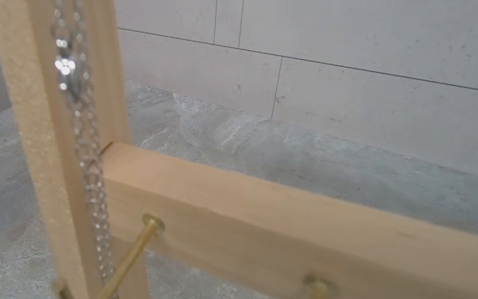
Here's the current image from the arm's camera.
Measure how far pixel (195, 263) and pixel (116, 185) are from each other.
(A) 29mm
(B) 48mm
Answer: A
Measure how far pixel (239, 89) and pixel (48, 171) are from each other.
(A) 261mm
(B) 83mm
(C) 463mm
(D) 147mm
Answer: C
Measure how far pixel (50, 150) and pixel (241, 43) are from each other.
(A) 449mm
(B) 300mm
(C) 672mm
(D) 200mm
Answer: A
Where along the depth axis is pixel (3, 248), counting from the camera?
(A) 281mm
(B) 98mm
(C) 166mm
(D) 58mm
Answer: A
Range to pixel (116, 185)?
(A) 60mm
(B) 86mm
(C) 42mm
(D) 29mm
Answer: B
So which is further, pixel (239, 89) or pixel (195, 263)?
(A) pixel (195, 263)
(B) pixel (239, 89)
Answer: B
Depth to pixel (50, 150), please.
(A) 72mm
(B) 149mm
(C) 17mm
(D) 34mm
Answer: A
